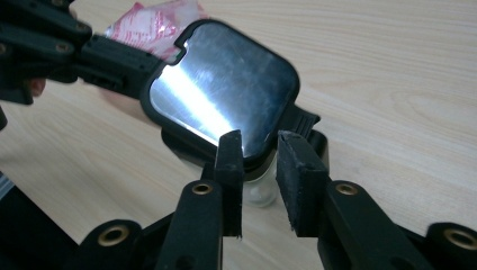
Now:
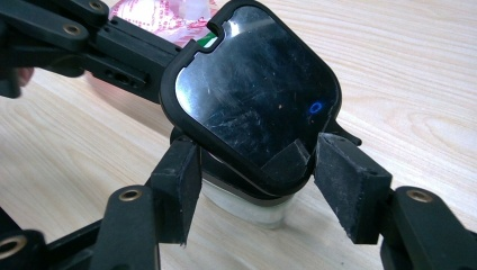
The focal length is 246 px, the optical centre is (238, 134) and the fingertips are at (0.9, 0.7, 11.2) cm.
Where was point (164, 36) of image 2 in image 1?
[159, 43]
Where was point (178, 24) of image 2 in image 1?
[172, 31]
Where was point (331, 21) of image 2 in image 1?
[316, 13]
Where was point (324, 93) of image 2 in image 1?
[281, 81]
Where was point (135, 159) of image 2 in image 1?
[142, 155]
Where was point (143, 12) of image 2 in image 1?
[141, 24]
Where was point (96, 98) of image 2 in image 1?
[107, 105]
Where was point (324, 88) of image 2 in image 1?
[281, 77]
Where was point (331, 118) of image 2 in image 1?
[289, 102]
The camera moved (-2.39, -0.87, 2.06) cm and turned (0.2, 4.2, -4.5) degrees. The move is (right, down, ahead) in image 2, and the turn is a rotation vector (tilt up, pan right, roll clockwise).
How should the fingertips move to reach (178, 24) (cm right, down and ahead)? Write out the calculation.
In image 1: (172, 31)
Lens distortion: small
With the camera's turn undone = (172, 31) rotated by (-0.2, -4.2, 4.5) degrees = (161, 24)
Shift in x = 161 - 178 = -17 px
Pixels from centre = 161 - 238 = -77 px
Depth = (focal length * move right - pixels from centre * move ahead) / shift = (246 * (-2.39) - (-77) * 2.06) / (-17) = (-587.94 - (-158.62)) / (-17) = -429.32 / (-17) = 25.3 cm
Right of the camera = (x - centre x) * depth / focal length = (178 - 238) * 25.3 / 246 = -6.2 cm
Down from the camera = (y - centre y) * depth / focal length = (24 - 134) * 25.3 / 246 = -11.3 cm
From the fingertips = (right, down, depth) - fingertips = (-6.2, -11.3, 25.3) - (0.9, 0.7, 11.2) = (-7.1, -12.0, 14.1) cm
Between the fingers? no
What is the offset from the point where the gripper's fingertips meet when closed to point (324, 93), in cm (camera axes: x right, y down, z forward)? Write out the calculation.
In image 1: (281, 81)
Lens distortion: small
With the camera's turn undone = (281, 81) rotated by (-0.2, -4.2, 4.5) degrees = (267, 85)
Shift in x = 267 - 324 = -57 px
Pixels from centre = 267 - 238 = 29 px
Depth = (focal length * move right - pixels from centre * move ahead) / shift = (246 * (-2.39) - 29 * 2.06) / (-57) = (-587.94 - 59.74) / (-57) = -647.68 / (-57) = 11.4 cm
Right of the camera = (x - centre x) * depth / focal length = (324 - 238) * 11.4 / 246 = 4.0 cm
Down from the camera = (y - centre y) * depth / focal length = (93 - 134) * 11.4 / 246 = -1.9 cm
From the fingertips = (right, down, depth) - fingertips = (4.0, -1.9, 11.4) - (0.9, 0.7, 11.2) = (3.1, -2.6, 0.2) cm
Between the fingers? no
